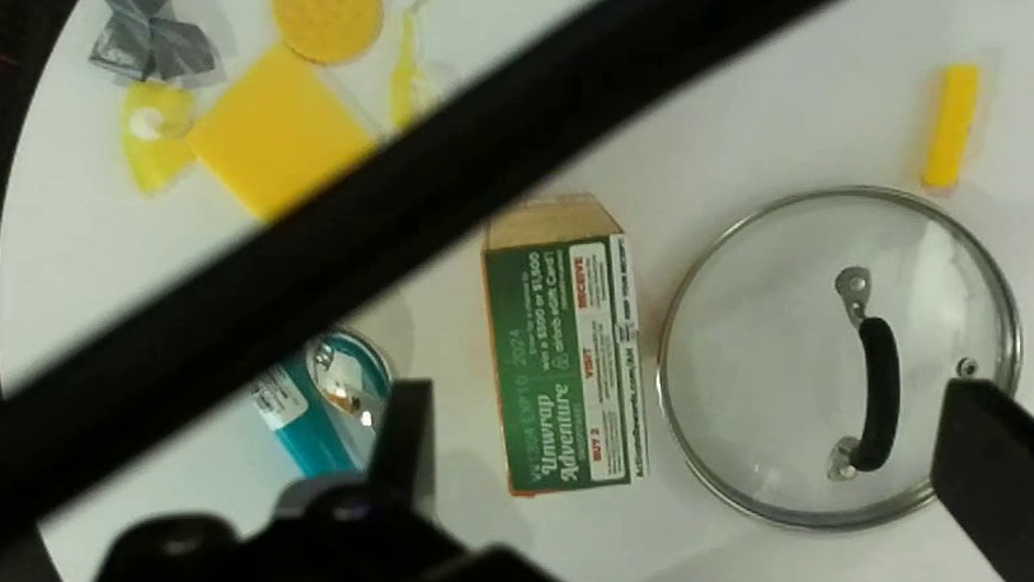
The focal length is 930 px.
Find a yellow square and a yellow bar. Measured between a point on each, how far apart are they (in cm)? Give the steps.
Yellow square: at (282, 131), depth ~ 41.9 cm
Yellow bar: at (953, 122), depth ~ 41.2 cm
Gap across the image ~ 29.8 cm
Depth gap = 41.9 - 41.2 = 0.7 cm
Total distance = sqrt(gap across the image**2 + depth gap**2) = sqrt(29.8**2 + 0.7**2) = 29.8 cm
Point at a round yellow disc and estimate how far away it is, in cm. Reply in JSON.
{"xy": [328, 5], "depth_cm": 40.6}
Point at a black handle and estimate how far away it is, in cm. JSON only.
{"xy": [878, 394], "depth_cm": 37.9}
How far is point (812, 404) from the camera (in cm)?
45.0
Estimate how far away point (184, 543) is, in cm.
10.5
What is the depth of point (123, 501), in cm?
46.7
